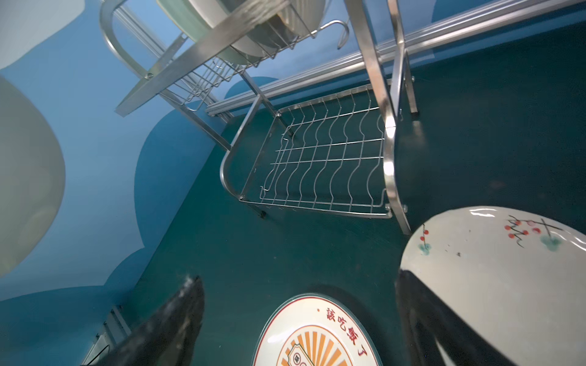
> Does the dish rack seen at (324,163) appear on the left or right relative to the tool tip? Return JSON.
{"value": "right"}
> Along the gripper's pointing direction, would the dish rack seen at (324,163) lie beyond a 22 cm advance? Return JSON.
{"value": true}
